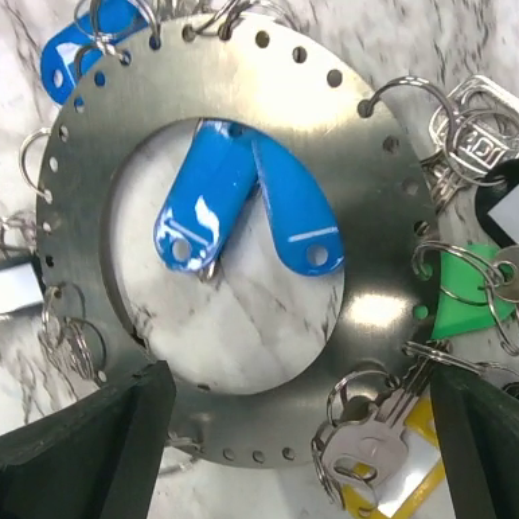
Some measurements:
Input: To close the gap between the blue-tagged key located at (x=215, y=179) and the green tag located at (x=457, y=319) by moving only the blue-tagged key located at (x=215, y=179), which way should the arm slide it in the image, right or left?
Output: right
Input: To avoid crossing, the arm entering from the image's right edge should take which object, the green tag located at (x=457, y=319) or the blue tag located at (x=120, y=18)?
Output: the green tag
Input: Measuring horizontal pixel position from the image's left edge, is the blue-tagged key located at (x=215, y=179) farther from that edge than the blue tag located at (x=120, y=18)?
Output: yes
